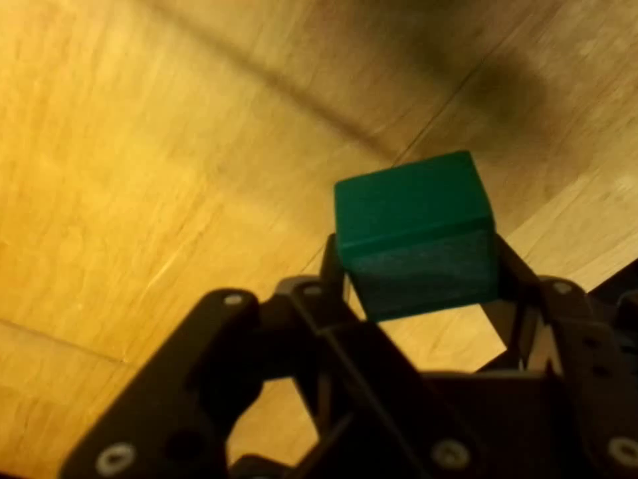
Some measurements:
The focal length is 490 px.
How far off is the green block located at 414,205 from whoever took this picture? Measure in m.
0.143
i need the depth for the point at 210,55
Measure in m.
0.215
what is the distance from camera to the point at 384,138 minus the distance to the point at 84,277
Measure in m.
-0.061
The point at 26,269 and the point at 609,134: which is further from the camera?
point at 26,269
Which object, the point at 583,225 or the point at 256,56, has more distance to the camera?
point at 583,225
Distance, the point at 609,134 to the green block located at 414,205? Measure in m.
0.144
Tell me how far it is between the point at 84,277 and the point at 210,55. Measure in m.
0.160
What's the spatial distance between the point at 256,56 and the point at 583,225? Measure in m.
0.190
